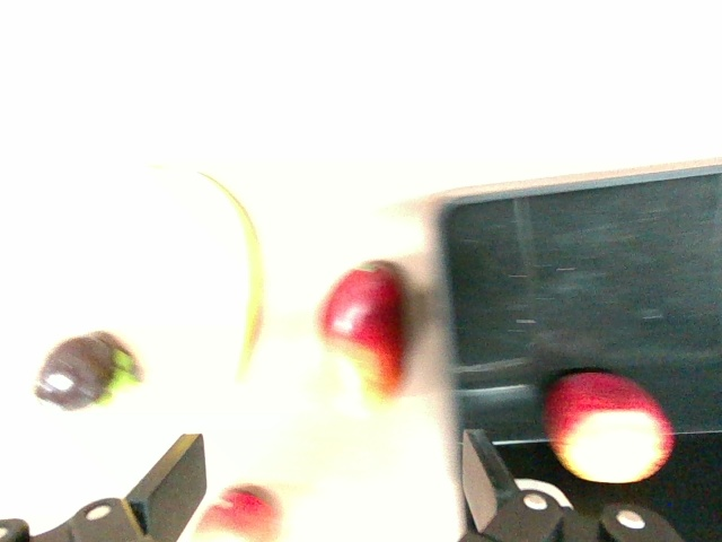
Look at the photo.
How far are you from the fruit at (246, 514)? Measure from the fingertips. Give it in meters.
0.275 metres
Could you estimate how far the red apple at (610, 434) is from the fingertips of the gripper, in meters?
0.219 metres
